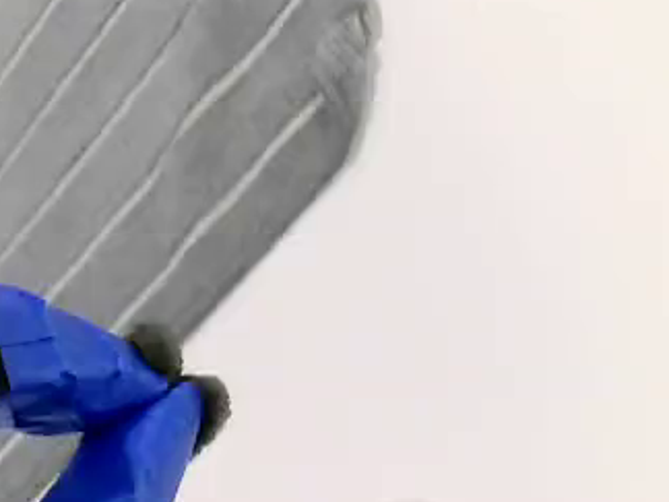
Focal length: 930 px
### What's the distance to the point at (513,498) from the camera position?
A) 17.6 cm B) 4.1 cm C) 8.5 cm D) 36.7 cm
A)

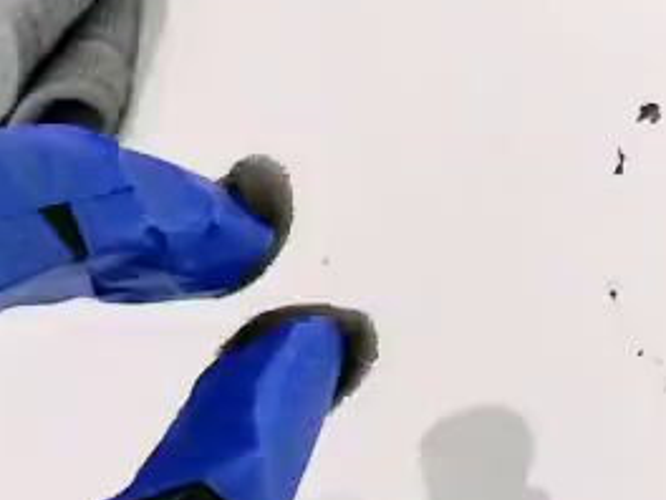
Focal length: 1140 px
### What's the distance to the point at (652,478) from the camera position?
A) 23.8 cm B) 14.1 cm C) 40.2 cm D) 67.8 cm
B)

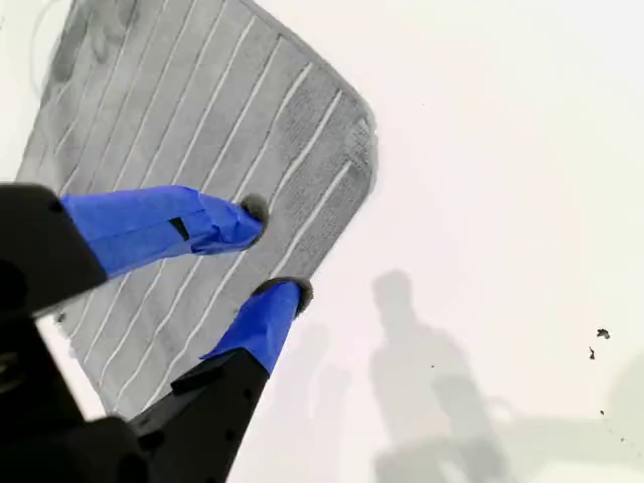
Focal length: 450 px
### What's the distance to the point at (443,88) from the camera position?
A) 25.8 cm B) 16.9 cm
B)

